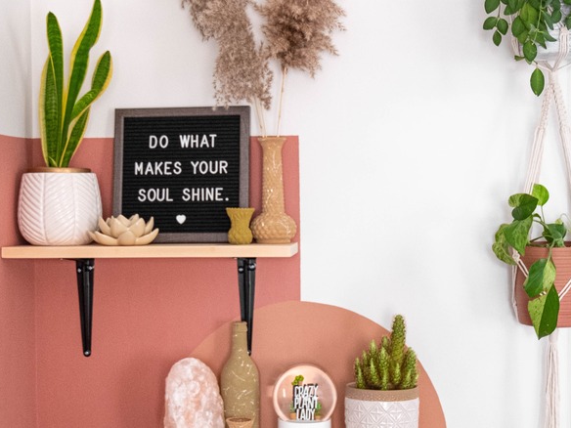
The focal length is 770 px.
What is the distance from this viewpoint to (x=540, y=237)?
5.72 ft

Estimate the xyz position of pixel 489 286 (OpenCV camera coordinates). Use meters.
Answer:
(0.49, 0.17, 1.84)

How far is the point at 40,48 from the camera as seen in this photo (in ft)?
6.44

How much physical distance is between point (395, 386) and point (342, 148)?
577mm

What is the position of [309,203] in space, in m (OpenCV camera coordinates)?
(0.06, -0.03, 1.89)

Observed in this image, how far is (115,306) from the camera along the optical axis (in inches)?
76.5

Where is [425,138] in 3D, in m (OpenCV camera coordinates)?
(0.34, -0.18, 1.85)

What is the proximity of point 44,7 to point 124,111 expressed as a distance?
34cm

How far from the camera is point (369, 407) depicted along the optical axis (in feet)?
5.59

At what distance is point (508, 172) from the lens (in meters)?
1.83

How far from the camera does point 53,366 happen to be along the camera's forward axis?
196 cm

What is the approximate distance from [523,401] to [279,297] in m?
0.64

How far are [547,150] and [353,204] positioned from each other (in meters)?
0.48

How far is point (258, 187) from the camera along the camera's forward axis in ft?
6.22

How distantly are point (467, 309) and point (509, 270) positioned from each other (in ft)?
0.45

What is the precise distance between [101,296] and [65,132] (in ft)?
1.36

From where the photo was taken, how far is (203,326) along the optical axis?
1920mm

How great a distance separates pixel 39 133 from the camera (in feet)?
6.47
